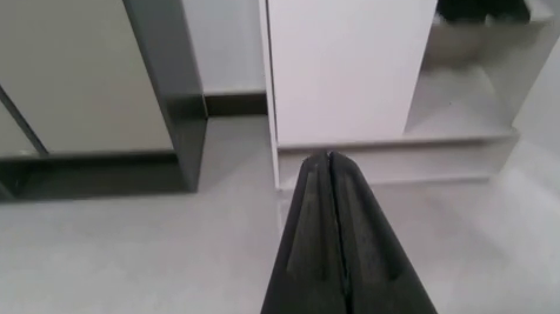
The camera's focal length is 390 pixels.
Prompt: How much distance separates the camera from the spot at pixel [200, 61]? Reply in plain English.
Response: Its depth is about 98.9 cm.

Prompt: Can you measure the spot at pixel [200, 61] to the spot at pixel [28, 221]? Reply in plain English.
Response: Somewhere around 53.9 cm.

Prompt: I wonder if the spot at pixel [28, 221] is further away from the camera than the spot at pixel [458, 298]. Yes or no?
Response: yes

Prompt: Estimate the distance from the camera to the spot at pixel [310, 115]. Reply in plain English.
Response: Estimated at 74.7 cm.

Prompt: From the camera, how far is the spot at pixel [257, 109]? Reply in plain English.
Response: Somewhere near 108.5 cm.

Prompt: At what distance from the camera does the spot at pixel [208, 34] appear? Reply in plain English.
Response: Somewhere near 94.0 cm.

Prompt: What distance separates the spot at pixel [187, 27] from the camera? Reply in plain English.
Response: 90.4 cm.

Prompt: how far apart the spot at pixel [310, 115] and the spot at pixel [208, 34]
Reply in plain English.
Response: It comes to 36.3 cm.

